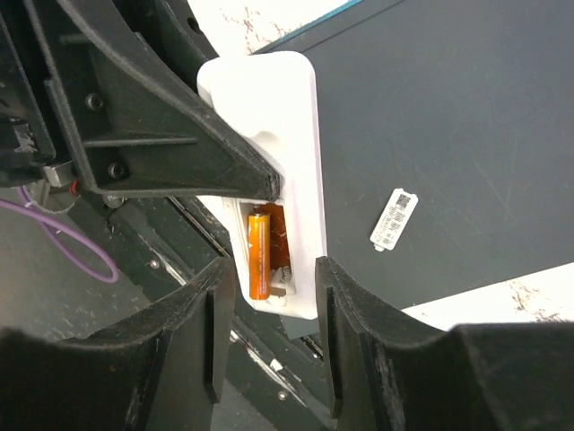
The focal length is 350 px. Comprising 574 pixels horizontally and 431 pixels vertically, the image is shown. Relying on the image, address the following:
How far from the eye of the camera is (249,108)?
137 millimetres

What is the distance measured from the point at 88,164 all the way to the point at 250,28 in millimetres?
288

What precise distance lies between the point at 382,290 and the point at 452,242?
8.2 centimetres

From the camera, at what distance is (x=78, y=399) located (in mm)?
45

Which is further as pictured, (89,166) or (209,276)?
(89,166)

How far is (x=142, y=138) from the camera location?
0.144m

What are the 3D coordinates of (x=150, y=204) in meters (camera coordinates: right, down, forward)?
(-0.176, -0.017, 0.444)

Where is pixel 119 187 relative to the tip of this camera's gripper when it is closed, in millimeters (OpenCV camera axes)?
(-70, -33, 9)

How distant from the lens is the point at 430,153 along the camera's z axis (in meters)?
0.320

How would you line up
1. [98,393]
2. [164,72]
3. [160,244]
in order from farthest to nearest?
[160,244], [164,72], [98,393]

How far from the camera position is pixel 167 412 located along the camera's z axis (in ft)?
0.232

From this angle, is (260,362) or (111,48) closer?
(111,48)

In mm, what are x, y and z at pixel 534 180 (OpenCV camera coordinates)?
(216, -32, 306)

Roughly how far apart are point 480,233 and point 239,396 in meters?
0.367

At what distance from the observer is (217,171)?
0.145 meters

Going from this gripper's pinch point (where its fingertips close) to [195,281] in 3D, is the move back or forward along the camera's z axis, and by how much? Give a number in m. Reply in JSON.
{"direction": "back", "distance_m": 0.040}

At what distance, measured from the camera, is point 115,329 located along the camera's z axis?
2.97 inches

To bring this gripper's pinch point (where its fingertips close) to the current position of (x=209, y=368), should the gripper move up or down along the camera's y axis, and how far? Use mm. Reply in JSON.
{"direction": "down", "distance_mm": 24}

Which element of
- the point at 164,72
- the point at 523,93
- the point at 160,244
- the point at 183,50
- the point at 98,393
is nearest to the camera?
the point at 98,393

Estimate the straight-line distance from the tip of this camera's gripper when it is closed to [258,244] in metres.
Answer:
0.020

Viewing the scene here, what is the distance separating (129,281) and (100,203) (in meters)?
0.110

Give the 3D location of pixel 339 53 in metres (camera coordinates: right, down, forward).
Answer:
(0.046, -0.149, 0.318)

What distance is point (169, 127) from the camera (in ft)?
0.467

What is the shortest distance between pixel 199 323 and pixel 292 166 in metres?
0.076

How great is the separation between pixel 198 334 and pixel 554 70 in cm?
34.6

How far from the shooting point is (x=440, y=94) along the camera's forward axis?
1.010 feet
